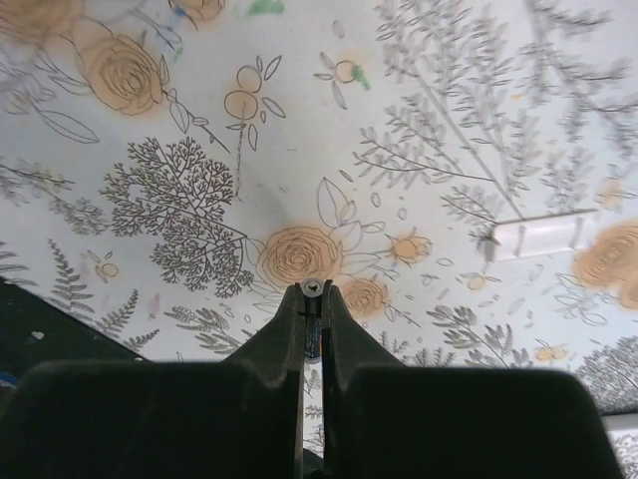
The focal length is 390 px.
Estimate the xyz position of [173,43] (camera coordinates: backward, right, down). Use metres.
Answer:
(-0.137, -0.051, -0.071)

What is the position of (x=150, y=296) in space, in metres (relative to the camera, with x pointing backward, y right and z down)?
(-0.197, -0.085, 0.027)

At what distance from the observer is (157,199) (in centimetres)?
16.9

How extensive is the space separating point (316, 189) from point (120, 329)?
13.0 cm

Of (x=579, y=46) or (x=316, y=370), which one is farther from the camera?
(x=316, y=370)

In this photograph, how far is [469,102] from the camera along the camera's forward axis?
159 mm

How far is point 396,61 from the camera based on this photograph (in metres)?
0.15

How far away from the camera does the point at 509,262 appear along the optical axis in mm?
207

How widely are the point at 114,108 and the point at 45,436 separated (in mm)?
145

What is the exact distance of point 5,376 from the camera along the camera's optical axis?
0.22 meters

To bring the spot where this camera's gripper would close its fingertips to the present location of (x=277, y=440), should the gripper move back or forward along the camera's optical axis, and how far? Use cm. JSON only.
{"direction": "back", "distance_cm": 9.2}

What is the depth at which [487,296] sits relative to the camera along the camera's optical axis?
0.22 metres

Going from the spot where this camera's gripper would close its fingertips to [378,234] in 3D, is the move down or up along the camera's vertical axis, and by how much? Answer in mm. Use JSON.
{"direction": "up", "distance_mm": 24}

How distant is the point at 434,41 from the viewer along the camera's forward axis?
14.5cm

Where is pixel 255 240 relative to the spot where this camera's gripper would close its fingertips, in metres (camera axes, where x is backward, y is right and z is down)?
(-0.036, -0.029, -0.020)

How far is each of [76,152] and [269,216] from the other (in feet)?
0.27

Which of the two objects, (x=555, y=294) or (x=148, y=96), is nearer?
(x=148, y=96)

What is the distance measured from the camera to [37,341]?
20.9cm

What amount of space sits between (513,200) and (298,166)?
10.5 cm

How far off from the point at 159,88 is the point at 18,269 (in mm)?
113

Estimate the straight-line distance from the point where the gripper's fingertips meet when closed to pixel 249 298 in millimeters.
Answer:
65

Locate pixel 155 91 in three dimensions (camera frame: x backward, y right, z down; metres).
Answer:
(-0.145, -0.061, -0.057)

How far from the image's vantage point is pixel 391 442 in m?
0.03

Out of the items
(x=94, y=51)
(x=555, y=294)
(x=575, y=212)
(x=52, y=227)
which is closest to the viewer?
(x=94, y=51)

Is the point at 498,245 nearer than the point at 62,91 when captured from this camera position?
No

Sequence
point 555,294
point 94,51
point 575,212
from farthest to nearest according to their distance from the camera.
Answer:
point 555,294
point 575,212
point 94,51

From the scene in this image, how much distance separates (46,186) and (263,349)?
13.4cm
